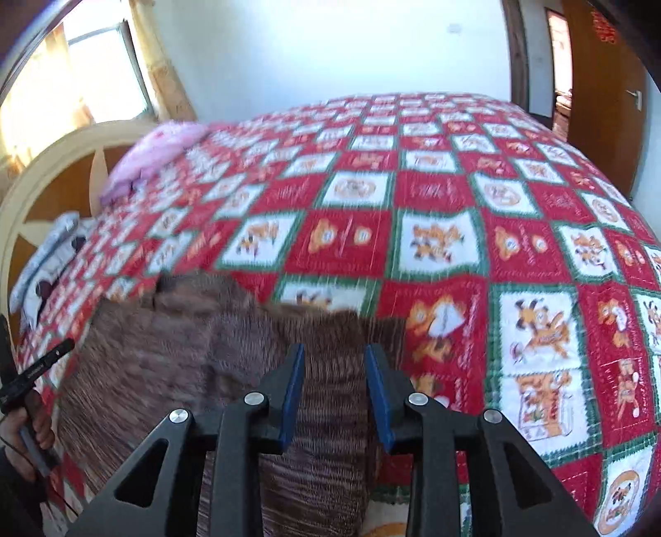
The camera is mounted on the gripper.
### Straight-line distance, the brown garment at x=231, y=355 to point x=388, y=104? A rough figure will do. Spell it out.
eighty-six centimetres

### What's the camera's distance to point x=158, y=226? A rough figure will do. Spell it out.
forty-two centimetres

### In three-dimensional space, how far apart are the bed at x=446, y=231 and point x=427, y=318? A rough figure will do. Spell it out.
ten centimetres

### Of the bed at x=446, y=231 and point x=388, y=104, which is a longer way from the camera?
point x=388, y=104

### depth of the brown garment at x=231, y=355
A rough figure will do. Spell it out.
seventeen centimetres

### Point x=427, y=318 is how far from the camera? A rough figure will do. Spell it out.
seventeen centimetres

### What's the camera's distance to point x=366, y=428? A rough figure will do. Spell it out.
twelve centimetres

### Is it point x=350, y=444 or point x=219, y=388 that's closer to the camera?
point x=350, y=444

